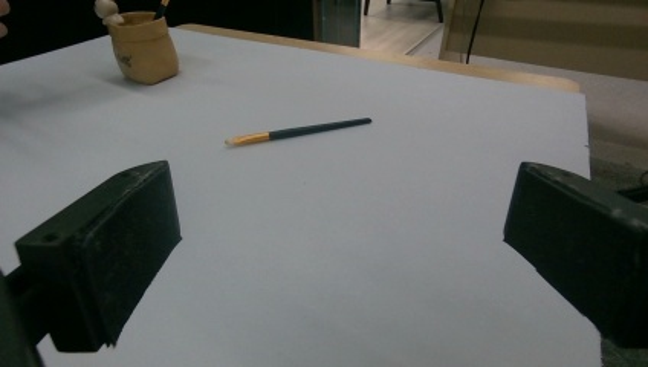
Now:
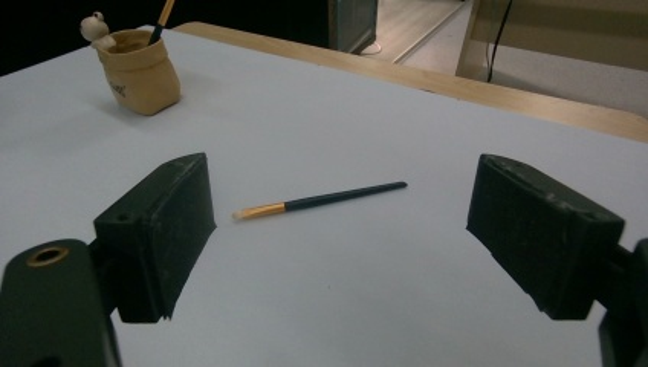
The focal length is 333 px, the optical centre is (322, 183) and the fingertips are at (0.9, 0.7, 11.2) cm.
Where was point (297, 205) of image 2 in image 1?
[280, 135]
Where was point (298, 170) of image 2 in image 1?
[282, 115]
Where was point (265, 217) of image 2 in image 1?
[252, 144]
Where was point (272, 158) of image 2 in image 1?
[260, 108]
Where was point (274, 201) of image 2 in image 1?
[260, 132]
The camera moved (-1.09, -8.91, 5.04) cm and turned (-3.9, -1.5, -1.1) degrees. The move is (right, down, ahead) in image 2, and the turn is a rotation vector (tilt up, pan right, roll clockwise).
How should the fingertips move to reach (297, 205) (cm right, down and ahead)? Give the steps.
In image 1: (280, 135)
Lens distortion: small
Corrected for the turn = (280, 135) rotated by (3.9, 1.5, 1.1) degrees = (290, 111)
Disparity in y = 111 - 205 = -94 px
Pixels from centre = 111 - 183 = -72 px
Depth = (focal length × move down - pixels from centre × move ahead) / disparity = (333 × (-8.91) - (-72) × 5.04) / (-94) = (-2967.03 - (-362.88)) / (-94) = -2604.15 / (-94) = 27.7 cm
Right of the camera = (x - centre x) × depth / focal length = (297 - 322) × 27.7 / 333 = -2.1 cm
Down from the camera = (y - centre y) × depth / focal length = (205 - 183) × 27.7 / 333 = 1.8 cm
From the fingertips = (right, down, depth) - fingertips = (-2.1, 1.8, 27.7) - (0.9, 0.7, 11.2) = (-3.0, 1.1, 16.5) cm
Is that point where the fingertips would close? no
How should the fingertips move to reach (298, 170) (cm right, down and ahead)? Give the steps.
In image 1: (282, 115)
Lens distortion: small
Corrected for the turn = (282, 115) rotated by (3.9, 1.5, 1.1) degrees = (292, 91)
Disparity in y = 91 - 170 = -79 px
Pixels from centre = 91 - 183 = -92 px
Depth = (focal length × move down - pixels from centre × move ahead) / disparity = (333 × (-8.91) - (-92) × 5.04) / (-79) = (-2967.03 - (-463.68)) / (-79) = -2503.35 / (-79) = 31.7 cm
Right of the camera = (x - centre x) × depth / focal length = (298 - 322) × 31.7 / 333 = -2.3 cm
Down from the camera = (y - centre y) × depth / focal length = (170 - 183) × 31.7 / 333 = -1.2 cm
From the fingertips = (right, down, depth) - fingertips = (-2.3, -1.2, 31.7) - (0.9, 0.7, 11.2) = (-3.2, -1.9, 20.5) cm
Is that point where the fingertips would close? no
